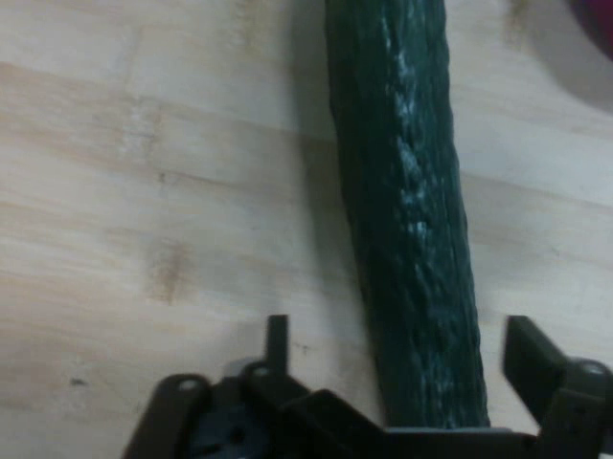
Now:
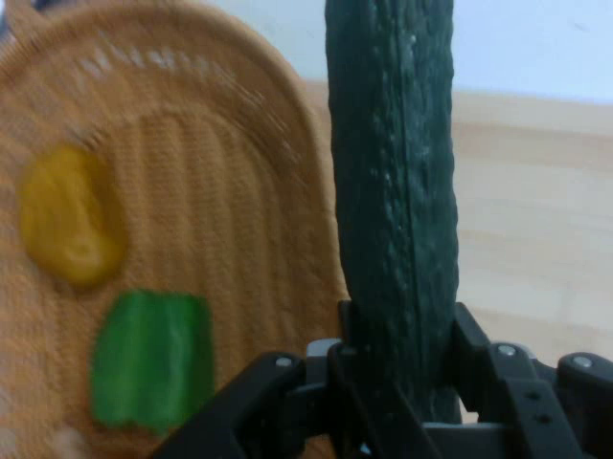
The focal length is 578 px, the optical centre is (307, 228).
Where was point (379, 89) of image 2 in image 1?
moved
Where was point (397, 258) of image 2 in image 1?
moved
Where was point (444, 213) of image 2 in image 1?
moved
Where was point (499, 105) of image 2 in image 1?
out of view
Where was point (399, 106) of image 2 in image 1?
moved
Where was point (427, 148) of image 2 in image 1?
moved
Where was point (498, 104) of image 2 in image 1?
out of view
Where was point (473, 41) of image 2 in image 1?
out of view
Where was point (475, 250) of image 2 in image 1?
out of view
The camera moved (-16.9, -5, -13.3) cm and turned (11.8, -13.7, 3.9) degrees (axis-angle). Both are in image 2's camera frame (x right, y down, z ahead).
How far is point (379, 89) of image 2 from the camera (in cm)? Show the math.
Same point in image 1: it moved, so can't triangulate
Depth ≈ 13.8 cm
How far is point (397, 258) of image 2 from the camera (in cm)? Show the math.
Same point in image 1: it moved, so can't triangulate
Depth ≈ 14.5 cm
